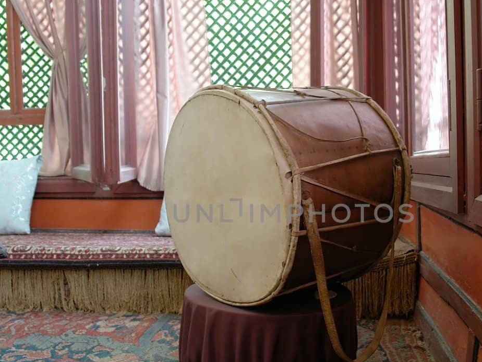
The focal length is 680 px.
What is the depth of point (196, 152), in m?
1.708
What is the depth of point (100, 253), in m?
2.412
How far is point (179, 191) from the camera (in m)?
1.792
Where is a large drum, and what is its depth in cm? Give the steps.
Location: (273, 185)
Endpoints: (167, 212), (406, 162)
Span in pixels = √((406 − 167)² + (212 − 162)²) = 244 px
True span ≈ 58.3 cm
Depth = focal length × true span ÷ span in pixels = 680 × 58.3 ÷ 244 = 162.5 cm
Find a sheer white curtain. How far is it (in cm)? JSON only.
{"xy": [166, 50], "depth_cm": 280.7}
